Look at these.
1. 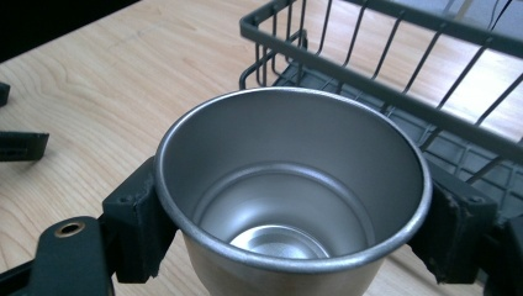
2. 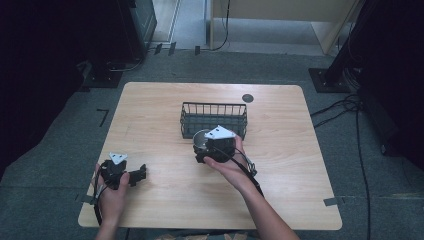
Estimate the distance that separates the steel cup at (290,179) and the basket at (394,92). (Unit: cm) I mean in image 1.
Approx. 6.8 centimetres

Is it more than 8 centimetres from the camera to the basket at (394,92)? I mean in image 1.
Yes

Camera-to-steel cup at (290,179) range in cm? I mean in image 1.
Approx. 11.8 centimetres

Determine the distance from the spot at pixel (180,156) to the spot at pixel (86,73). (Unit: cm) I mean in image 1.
Approx. 29.2 centimetres

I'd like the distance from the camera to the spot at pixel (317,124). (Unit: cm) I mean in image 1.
Approx. 10.0 centimetres

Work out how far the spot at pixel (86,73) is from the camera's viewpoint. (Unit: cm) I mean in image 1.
Approx. 30.1 centimetres

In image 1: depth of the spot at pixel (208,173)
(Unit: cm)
Approx. 9.8 centimetres

